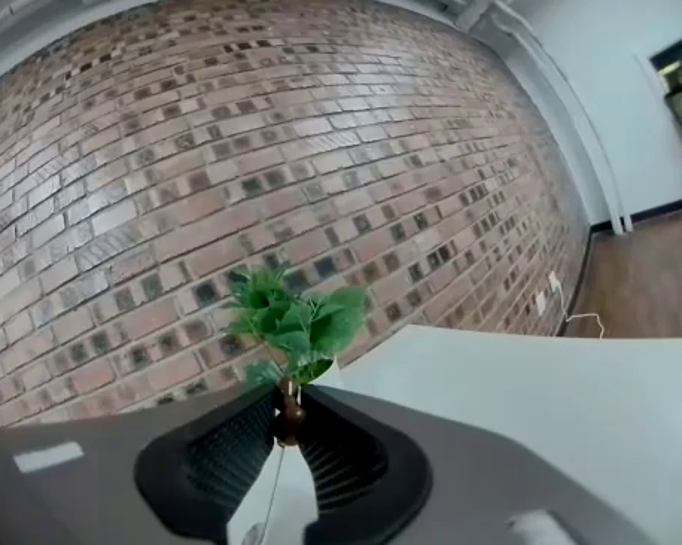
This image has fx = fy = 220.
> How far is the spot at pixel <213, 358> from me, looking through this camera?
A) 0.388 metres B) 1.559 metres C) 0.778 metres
A
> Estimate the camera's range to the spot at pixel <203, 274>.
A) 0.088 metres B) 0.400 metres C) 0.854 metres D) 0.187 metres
B
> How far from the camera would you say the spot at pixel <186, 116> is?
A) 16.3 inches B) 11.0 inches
A
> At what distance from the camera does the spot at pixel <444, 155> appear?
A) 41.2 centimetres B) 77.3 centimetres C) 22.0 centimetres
B
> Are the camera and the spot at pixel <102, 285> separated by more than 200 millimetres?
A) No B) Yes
B
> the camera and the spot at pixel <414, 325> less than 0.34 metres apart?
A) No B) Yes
A
